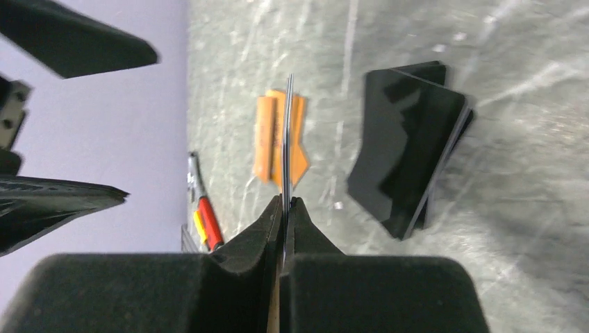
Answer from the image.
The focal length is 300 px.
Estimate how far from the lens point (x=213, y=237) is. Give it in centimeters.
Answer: Roughly 47.2 centimeters.
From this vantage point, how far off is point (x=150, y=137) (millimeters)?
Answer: It's roughly 642 millimeters from the lens.
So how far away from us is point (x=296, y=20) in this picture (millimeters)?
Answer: Roughly 259 millimeters.
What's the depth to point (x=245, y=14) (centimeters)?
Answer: Estimated at 35.0 centimeters.
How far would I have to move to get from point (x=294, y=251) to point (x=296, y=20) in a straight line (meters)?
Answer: Roughly 0.232 meters in a straight line.
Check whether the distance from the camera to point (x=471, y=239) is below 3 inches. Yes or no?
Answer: no
